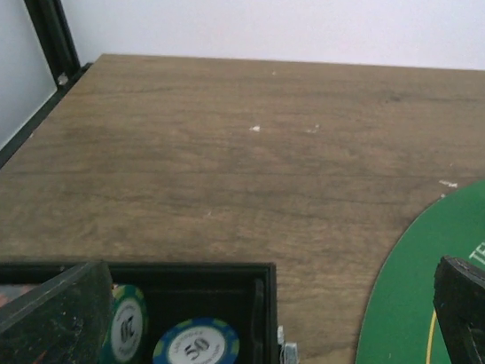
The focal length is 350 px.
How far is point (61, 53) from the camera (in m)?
0.457
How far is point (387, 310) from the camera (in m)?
0.207
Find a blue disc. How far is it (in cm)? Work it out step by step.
Position in the image: (199, 341)
Opposite edges: (159, 340), (238, 340)
Apparent span = 238 - 159 = 79 px
Physical span ~ 3.8 cm
Depth = focal length * physical span / apparent span = 350 * 3.8 / 79 = 16.8 cm
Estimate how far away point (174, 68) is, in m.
0.450
